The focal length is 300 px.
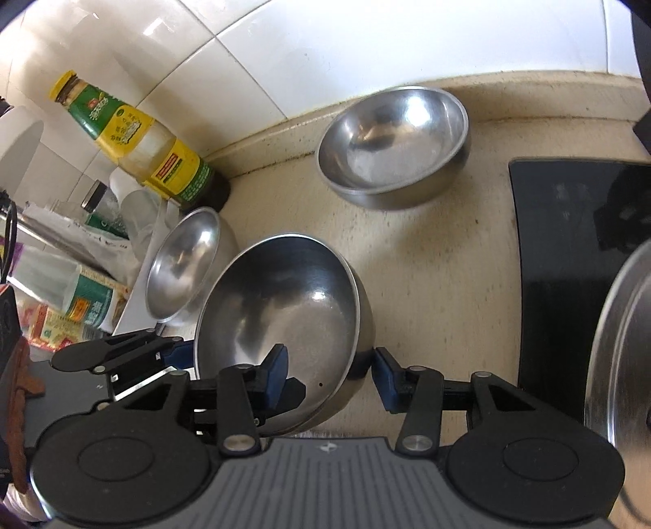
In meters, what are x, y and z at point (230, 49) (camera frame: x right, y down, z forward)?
(-0.088, -0.210, 0.205)

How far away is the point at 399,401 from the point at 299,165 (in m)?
0.284

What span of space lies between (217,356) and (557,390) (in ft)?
0.623

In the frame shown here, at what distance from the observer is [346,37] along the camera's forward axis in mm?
185

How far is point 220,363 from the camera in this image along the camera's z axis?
0.507 feet

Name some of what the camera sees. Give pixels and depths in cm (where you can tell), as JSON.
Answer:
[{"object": "tall yellow-labelled bottle", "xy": [138, 138], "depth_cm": 24.3}, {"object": "black cooktop", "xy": [570, 243], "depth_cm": 14.5}, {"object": "steel plate", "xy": [622, 346]}]

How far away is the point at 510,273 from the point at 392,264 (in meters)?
0.083

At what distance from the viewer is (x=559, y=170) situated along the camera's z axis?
0.541ft

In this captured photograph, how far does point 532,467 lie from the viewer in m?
0.042

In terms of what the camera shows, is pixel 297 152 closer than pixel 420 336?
No

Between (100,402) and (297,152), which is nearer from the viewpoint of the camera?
(100,402)

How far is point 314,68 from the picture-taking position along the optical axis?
8.67 inches

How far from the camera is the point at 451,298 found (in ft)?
0.593

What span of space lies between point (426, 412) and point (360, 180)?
0.619 ft

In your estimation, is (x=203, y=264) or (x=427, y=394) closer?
(x=427, y=394)

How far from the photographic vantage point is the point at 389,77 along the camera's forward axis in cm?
21.5

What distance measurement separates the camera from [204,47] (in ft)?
0.658

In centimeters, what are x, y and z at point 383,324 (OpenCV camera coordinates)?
(3.8, 2.9, 19.7)
